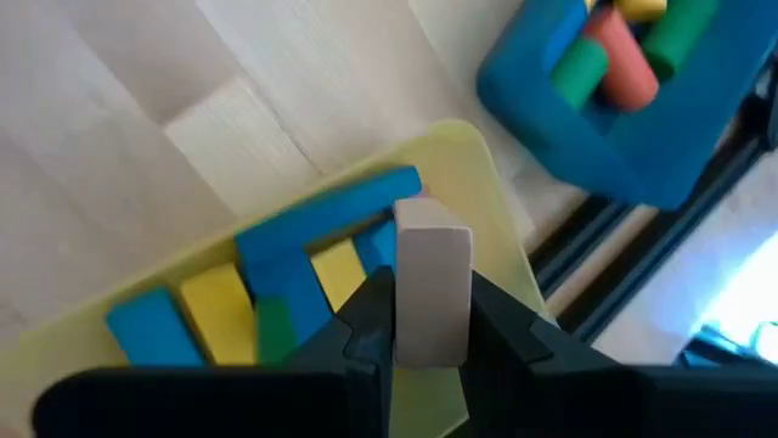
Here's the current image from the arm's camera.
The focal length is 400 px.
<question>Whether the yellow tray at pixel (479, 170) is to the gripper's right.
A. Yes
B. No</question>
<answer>A</answer>
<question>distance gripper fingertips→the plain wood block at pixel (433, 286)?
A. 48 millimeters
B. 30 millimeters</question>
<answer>B</answer>
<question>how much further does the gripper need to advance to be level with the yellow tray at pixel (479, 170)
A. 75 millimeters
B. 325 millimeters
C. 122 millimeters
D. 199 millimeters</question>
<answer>A</answer>
